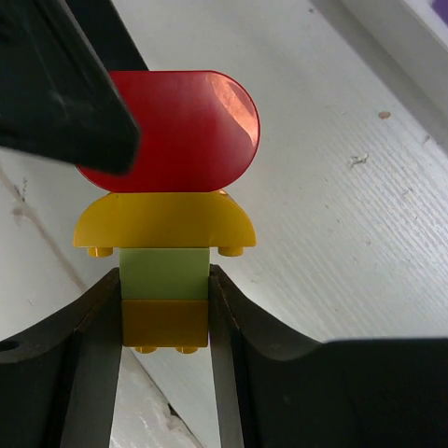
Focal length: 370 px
At its longest, the light green lego measures roughly 1.2 inches.
The width across the light green lego works out to 0.7 inches.
